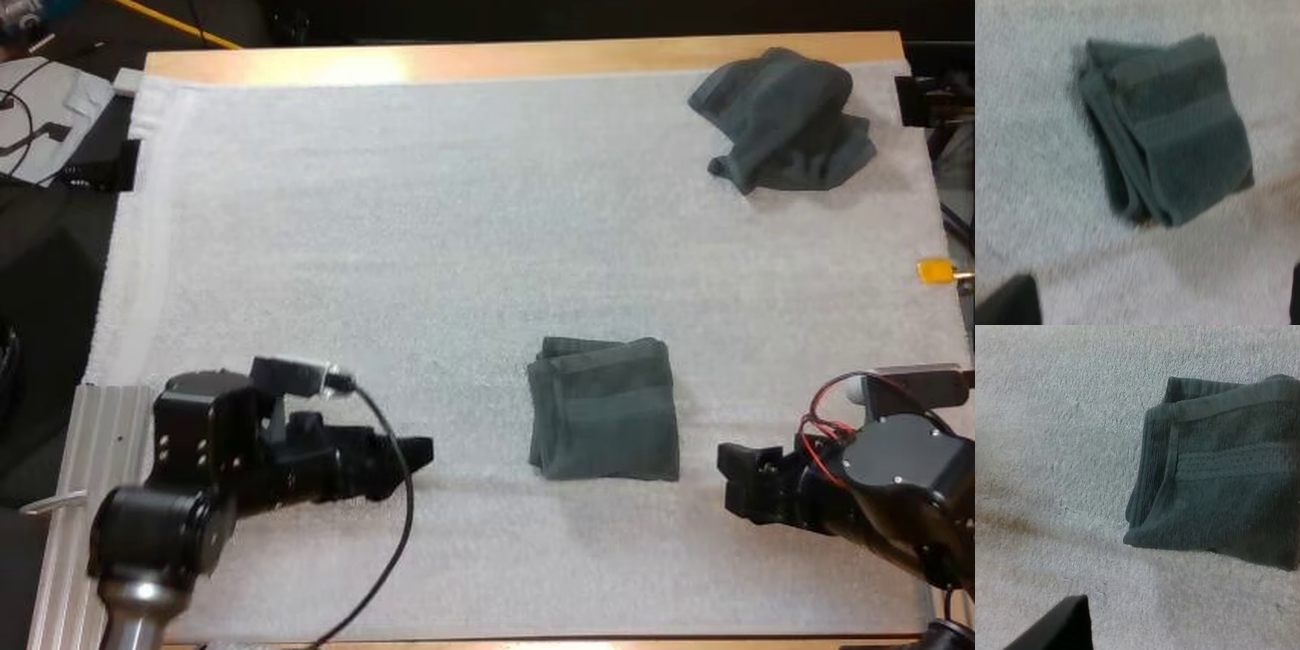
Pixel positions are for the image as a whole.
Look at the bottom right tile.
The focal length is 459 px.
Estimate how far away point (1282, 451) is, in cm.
37.1
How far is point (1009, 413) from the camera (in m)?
0.514
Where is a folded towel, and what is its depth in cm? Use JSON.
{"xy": [1227, 472], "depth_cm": 38.8}
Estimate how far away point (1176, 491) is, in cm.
40.4
